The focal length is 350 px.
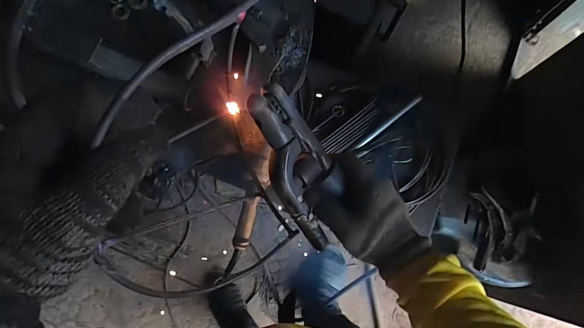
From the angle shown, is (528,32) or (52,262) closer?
(52,262)

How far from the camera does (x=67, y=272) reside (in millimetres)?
184

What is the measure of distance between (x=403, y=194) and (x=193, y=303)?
856 mm

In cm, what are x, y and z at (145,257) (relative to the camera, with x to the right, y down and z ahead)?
(-49.8, 31.8, 119.7)

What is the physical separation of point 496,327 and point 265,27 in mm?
399

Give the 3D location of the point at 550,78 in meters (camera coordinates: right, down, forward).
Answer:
(0.755, -0.251, 1.031)

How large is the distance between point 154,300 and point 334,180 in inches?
40.75

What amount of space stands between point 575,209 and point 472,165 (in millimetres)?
336

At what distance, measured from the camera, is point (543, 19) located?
1.186 metres

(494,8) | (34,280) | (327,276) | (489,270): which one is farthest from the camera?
(494,8)

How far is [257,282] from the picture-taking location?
1190 mm

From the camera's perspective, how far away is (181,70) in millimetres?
398

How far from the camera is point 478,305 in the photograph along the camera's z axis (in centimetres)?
32.0

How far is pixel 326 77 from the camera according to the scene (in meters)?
0.737

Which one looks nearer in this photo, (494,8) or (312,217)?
(312,217)

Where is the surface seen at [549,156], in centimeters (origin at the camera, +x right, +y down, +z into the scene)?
(70.4, -2.0, 96.3)

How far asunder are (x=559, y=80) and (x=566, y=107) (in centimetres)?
9.2

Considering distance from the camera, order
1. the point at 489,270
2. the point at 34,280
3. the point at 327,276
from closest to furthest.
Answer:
1. the point at 34,280
2. the point at 489,270
3. the point at 327,276

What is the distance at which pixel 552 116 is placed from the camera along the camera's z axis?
3.213 ft

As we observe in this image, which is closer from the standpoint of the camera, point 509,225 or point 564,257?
point 509,225

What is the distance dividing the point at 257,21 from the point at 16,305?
373 millimetres

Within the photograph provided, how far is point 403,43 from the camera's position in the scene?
51.97 inches

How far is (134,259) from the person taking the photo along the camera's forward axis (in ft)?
3.923
